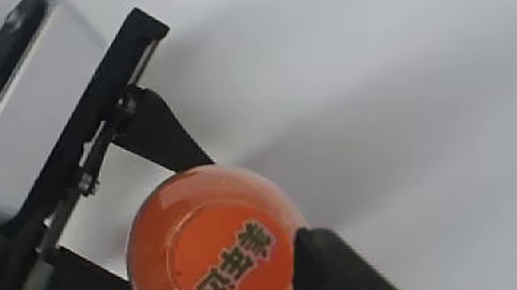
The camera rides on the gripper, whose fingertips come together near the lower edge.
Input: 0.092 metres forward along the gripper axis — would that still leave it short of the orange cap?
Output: No.
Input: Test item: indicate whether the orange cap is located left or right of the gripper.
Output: Going by the photo, right.
